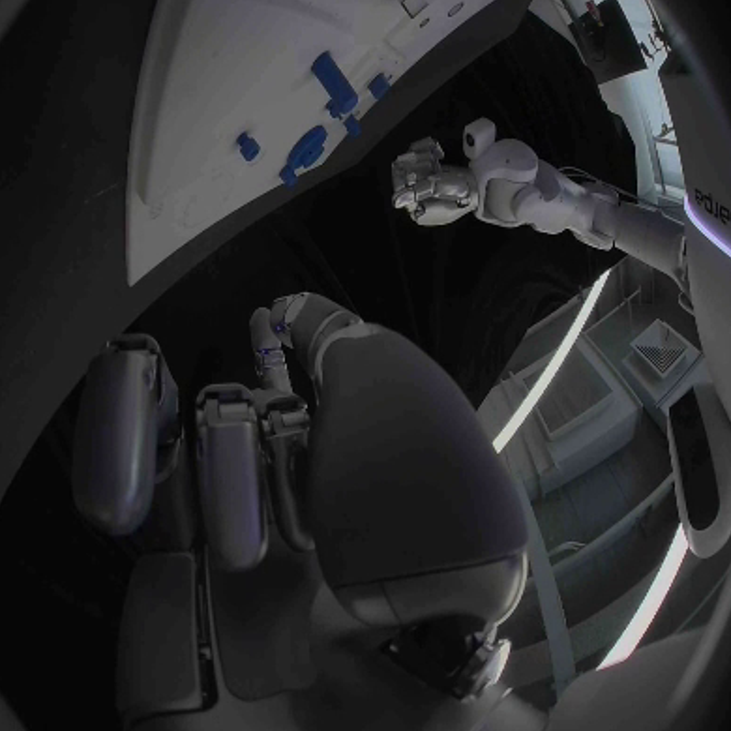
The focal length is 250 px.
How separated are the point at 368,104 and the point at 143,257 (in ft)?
1.125

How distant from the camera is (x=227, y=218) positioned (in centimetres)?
27.9

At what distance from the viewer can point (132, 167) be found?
81 millimetres

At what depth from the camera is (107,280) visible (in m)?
0.129

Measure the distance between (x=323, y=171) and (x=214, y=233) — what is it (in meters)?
0.319

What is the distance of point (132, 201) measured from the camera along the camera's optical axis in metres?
0.098

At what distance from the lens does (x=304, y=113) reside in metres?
0.187

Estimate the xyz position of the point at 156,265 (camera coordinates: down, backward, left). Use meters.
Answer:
(-0.079, -0.184, 0.200)

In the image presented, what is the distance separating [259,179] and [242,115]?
0.151 metres

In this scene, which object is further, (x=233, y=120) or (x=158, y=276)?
(x=158, y=276)

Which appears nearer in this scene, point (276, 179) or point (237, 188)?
point (237, 188)

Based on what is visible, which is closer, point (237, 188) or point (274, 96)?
point (274, 96)

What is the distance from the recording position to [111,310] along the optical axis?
0.160 m

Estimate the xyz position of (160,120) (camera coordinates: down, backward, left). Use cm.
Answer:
(-8.5, -6.5, 8.4)

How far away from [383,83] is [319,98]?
0.103m

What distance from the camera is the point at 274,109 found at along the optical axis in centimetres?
13.8

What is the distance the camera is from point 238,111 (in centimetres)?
10.8

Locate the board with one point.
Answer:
(248, 83)
